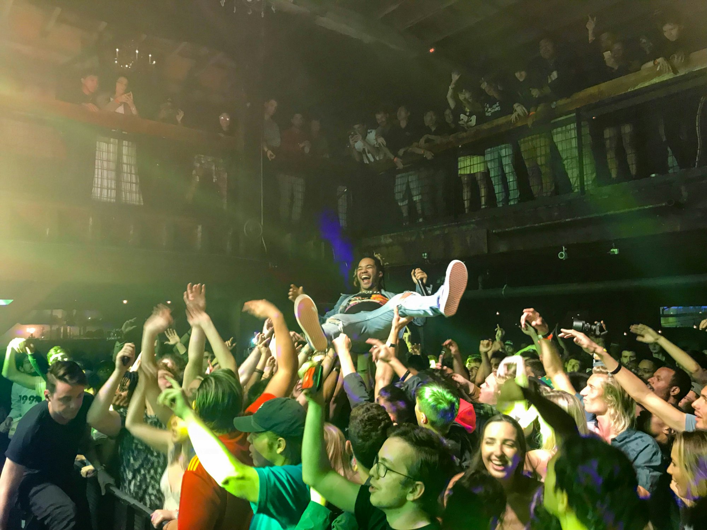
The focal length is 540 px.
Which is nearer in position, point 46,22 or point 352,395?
point 352,395

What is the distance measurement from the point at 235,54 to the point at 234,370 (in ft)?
21.9

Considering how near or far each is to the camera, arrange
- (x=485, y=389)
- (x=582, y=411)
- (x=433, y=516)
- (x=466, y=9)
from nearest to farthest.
(x=433, y=516), (x=582, y=411), (x=485, y=389), (x=466, y=9)

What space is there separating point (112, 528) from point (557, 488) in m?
2.91

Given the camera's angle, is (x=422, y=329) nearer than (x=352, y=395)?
No

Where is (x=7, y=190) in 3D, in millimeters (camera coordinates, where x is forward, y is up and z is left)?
(6383, 871, 4074)

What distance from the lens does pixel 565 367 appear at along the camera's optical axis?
4402mm

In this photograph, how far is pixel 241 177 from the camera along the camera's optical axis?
790 centimetres

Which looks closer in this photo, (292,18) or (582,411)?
(582,411)

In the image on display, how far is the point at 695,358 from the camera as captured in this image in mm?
3932

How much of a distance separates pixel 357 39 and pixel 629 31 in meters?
3.85

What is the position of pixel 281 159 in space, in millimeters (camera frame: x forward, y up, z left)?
(8328, 1625, 1110)

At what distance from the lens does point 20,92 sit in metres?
6.66

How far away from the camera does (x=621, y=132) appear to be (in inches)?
230

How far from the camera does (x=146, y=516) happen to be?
2801 mm

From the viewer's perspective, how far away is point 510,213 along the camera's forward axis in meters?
6.46

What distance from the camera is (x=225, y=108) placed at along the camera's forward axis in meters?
8.88

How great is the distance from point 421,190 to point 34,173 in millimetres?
5152

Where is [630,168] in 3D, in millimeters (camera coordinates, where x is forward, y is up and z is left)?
(5750, 1021, -2936)

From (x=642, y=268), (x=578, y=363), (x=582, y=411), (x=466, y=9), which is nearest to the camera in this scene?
(x=582, y=411)

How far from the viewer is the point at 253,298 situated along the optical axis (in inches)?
307

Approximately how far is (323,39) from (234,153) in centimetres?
241

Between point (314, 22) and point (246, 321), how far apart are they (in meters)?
4.43
